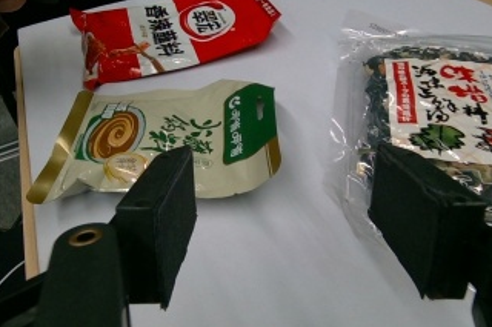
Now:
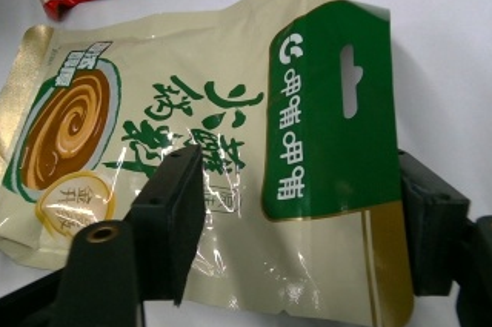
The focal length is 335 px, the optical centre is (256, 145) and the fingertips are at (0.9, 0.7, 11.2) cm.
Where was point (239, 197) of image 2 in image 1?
[211, 161]
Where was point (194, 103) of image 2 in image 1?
[185, 126]
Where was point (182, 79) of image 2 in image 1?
[178, 116]
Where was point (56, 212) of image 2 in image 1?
[115, 166]
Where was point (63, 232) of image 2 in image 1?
[118, 177]
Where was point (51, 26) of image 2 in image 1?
[91, 92]
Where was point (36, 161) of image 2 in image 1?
[97, 148]
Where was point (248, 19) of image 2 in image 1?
[211, 93]
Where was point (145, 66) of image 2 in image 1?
[157, 110]
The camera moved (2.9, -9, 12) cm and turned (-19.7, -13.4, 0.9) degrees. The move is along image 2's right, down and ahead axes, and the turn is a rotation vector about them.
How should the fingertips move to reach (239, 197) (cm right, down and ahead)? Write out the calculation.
In image 1: (211, 161)
Lens distortion: small
Corrected for the turn = (211, 161) rotated by (19.7, 13.4, -0.9) degrees = (290, 43)
Shift in y = 43 - 197 = -154 px
Pixels from centre = 43 - 145 = -102 px
Depth = (focal length * move down - pixels from centre * move ahead) / shift = (335 * (-9) - (-102) * 12) / (-154) = (-3015 - (-1224)) / (-154) = -1791 / (-154) = 11.6 cm
Right of the camera = (x - centre x) * depth / focal length = (239 - 256) * 11.6 / 335 = -0.6 cm
Down from the camera = (y - centre y) * depth / focal length = (197 - 145) * 11.6 / 335 = 1.8 cm
From the fingertips = (right, down, depth) - fingertips = (-0.6, 1.8, 11.6) - (0.9, 0.7, 11.2) = (-1.5, 1.1, 0.4) cm
Between the fingers? maybe
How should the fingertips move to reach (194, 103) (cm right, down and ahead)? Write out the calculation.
In image 1: (185, 126)
Lens distortion: small
Corrected for the turn = (185, 126) rotated by (19.7, 13.4, -0.9) degrees = (261, 5)
Shift in y = 5 - 103 = -98 px
Pixels from centre = 5 - 145 = -140 px
Depth = (focal length * move down - pixels from centre * move ahead) / shift = (335 * (-9) - (-140) * 12) / (-98) = (-3015 - (-1680)) / (-98) = -1335 / (-98) = 13.6 cm
Right of the camera = (x - centre x) * depth / focal length = (194 - 256) * 13.6 / 335 = -2.5 cm
Down from the camera = (y - centre y) * depth / focal length = (103 - 145) * 13.6 / 335 = -1.7 cm
From the fingertips = (right, down, depth) - fingertips = (-2.5, -1.7, 13.6) - (0.9, 0.7, 11.2) = (-3.4, -2.4, 2.4) cm
Between the fingers? no
